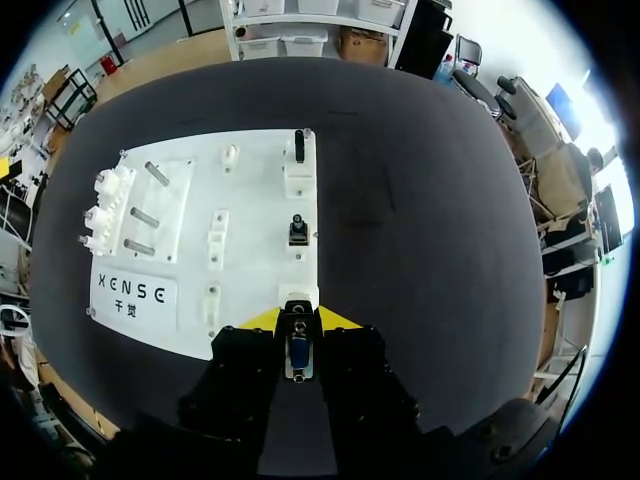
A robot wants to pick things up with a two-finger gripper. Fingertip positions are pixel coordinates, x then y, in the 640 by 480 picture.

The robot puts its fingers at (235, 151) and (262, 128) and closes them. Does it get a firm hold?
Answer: No

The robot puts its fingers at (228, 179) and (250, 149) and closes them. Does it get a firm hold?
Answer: No

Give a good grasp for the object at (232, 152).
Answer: [[216, 159], [245, 158]]

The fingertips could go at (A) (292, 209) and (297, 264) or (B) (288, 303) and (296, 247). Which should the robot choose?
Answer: A

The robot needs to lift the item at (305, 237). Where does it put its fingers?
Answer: [[277, 235], [319, 236]]

